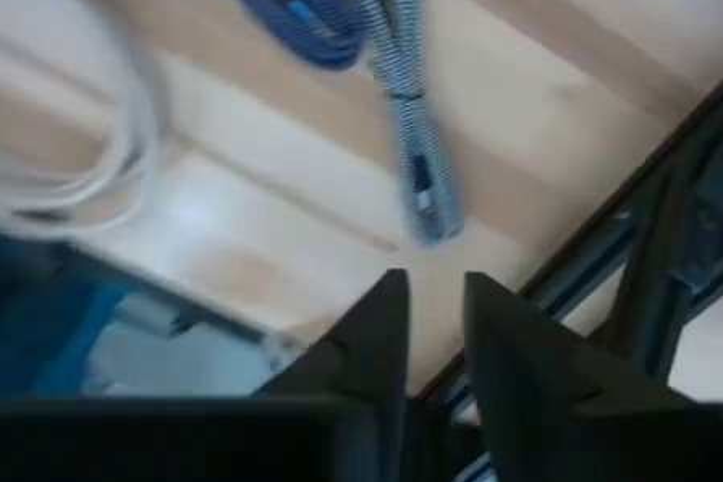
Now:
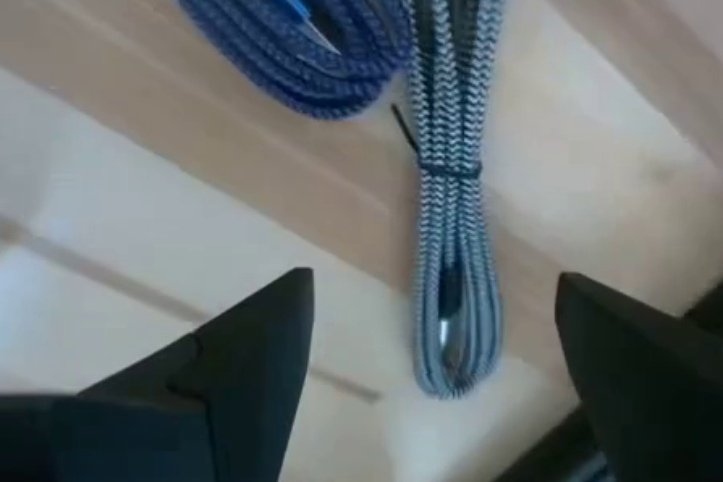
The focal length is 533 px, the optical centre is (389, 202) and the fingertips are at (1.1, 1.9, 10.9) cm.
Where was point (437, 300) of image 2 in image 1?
[412, 179]
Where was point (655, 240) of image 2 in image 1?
[576, 144]
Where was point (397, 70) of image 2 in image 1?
[365, 41]
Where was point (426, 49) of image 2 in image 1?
[375, 28]
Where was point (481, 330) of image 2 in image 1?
[444, 200]
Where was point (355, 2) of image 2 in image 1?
[332, 9]
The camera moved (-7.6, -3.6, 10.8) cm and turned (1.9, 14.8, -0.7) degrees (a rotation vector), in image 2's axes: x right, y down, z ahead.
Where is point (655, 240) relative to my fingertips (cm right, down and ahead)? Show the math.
In image 1: (576, 144)
Lens distortion: small
Corrected for the turn = (576, 144) rotated by (-1.9, -14.8, 0.7) degrees = (431, 166)
Disparity in x = 431 − 655 = -224 px
Pixels from centre = 431 − 389 = 42 px
Depth = (focal length × move right − pixels from centre × move ahead) / disparity = (533 × (-7.6) − 42 × 10.8) / (-224) = (-4050.8 − 453.6) / (-224) = -4504.4 / (-224) = 20.1 cm
Right of the camera = (x − centre x) × depth / focal length = (655 − 389) × 20.1 / 533 = 10.0 cm
Down from the camera = (y − centre y) × depth / focal length = (240 − 202) × 20.1 / 533 = 1.4 cm
Offset = (right, down, depth) − fingertips = (10.0, 1.4, 20.1) − (1.1, 1.9, 10.9) = (8.9, -0.5, 9.2) cm
Between the fingers? no
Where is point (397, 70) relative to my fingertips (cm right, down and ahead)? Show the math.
In image 1: (365, 41)
Lens distortion: small
Corrected for the turn = (365, 41) rotated by (-1.9, -14.8, 0.7) degrees = (225, 52)
Disparity in x = 225 − 397 = -172 px
Pixels from centre = 225 − 389 = -164 px
Depth = (focal length × move right − pixels from centre × move ahead) / disparity = (533 × (-7.6) − (-164) × 10.8) / (-172) = (-4050.8 − (-1771.2)) / (-172) = -2279.6 / (-172) = 13.3 cm
Right of the camera = (x − centre x) × depth / focal length = (397 − 389) × 13.3 / 533 = 0.2 cm
Down from the camera = (y − centre y) × depth / focal length = (70 − 202) × 13.3 / 533 = -3.3 cm
Offset = (right, down, depth) − fingertips = (0.2, -3.3, 13.3) − (1.1, 1.9, 10.9) = (-0.9, -5.2, 2.4) cm
Between the fingers? no
